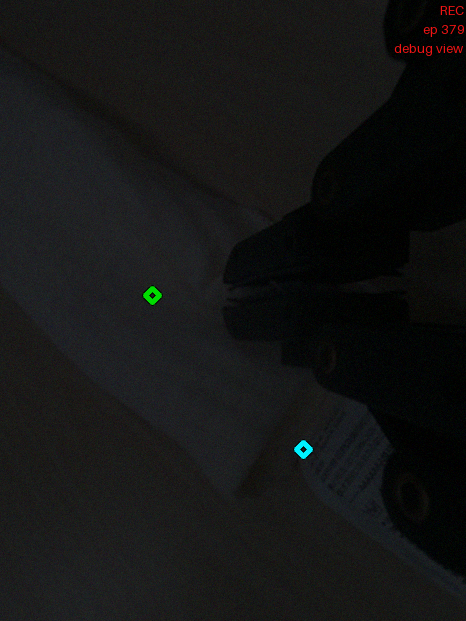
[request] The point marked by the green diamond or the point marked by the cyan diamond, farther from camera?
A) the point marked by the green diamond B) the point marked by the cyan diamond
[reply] A
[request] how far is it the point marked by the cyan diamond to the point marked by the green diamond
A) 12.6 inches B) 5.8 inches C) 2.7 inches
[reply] C
